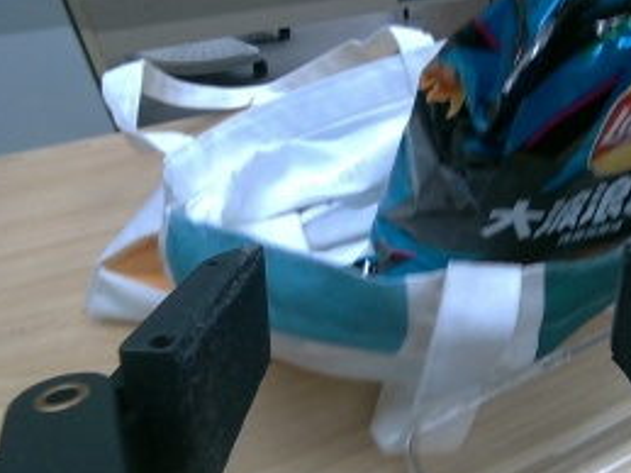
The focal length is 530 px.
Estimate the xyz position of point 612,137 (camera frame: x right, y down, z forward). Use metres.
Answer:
(0.104, -0.035, 0.173)

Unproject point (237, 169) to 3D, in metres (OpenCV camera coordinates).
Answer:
(-0.043, -0.038, 0.313)

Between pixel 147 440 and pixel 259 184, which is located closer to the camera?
pixel 147 440

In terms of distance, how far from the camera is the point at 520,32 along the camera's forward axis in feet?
0.525

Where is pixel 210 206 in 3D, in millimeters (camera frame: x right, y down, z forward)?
(-54, -16, 289)

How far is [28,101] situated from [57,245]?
1094 mm

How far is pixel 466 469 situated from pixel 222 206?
17.7cm

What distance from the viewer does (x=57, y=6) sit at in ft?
3.949

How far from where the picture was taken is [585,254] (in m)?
0.219

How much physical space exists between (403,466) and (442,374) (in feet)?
0.301

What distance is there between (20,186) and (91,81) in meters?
0.985

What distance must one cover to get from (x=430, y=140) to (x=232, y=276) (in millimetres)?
145

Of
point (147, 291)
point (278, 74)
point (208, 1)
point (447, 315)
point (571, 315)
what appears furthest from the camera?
point (278, 74)

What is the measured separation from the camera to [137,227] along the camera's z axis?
295mm

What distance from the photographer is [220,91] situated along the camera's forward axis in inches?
19.14

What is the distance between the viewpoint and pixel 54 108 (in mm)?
1330

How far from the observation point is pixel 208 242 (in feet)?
0.622

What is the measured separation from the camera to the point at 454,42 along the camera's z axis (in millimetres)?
193

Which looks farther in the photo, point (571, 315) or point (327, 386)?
point (327, 386)

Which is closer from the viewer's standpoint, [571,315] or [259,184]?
[571,315]

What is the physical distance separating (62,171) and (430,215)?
0.330 metres

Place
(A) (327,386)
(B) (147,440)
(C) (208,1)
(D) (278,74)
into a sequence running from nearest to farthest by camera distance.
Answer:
(B) (147,440)
(A) (327,386)
(C) (208,1)
(D) (278,74)

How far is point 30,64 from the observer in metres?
1.259
